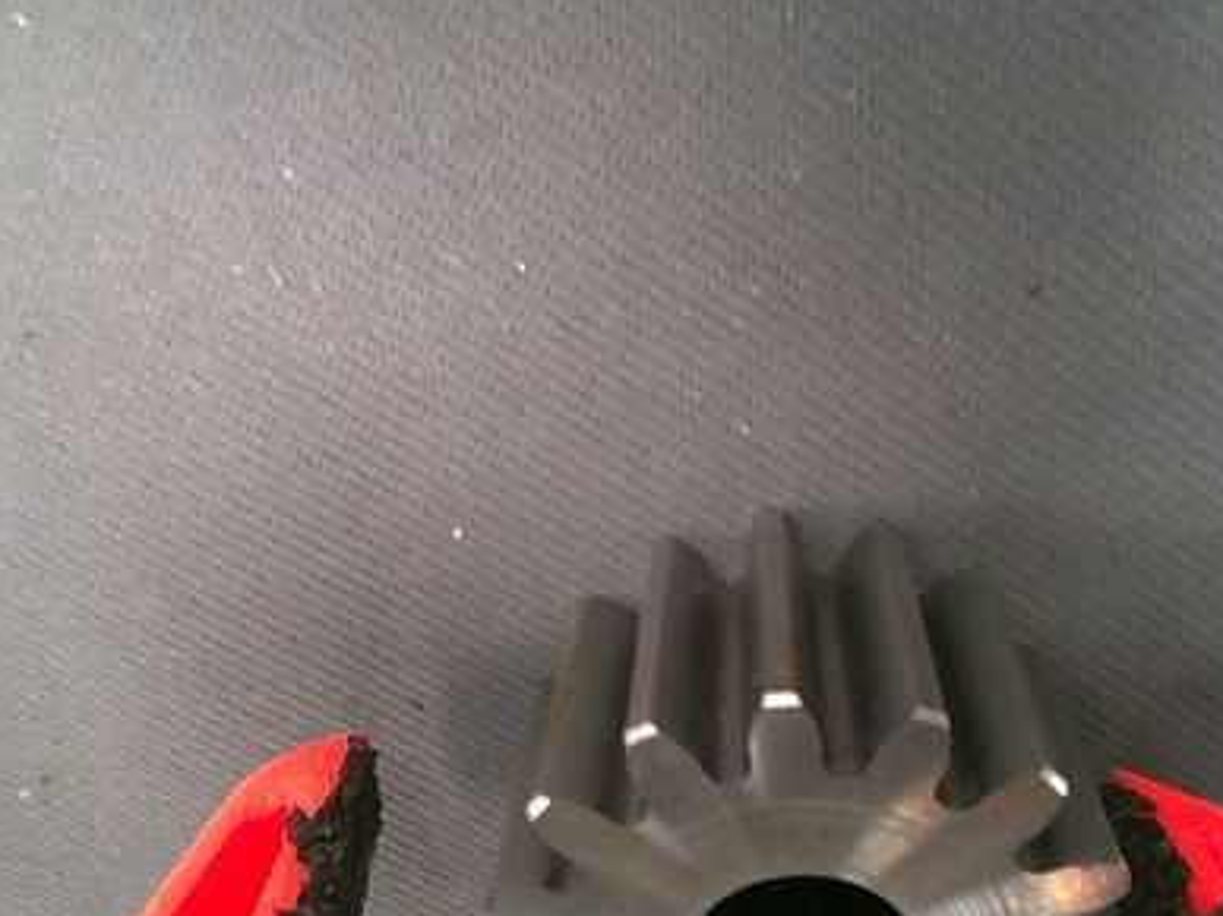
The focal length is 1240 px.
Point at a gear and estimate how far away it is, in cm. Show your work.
Location: (772, 911)
Endpoints: (507, 843), (1110, 843)
Apparent size = 1110 - 507 = 603 px
Real size: about 4.0 cm
Distance = focal length * real size / apparent size = 1240 * 4.0 / 603 = 8.2 cm
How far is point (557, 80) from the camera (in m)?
0.077
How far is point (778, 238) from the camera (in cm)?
8.1
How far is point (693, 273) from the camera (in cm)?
8.2
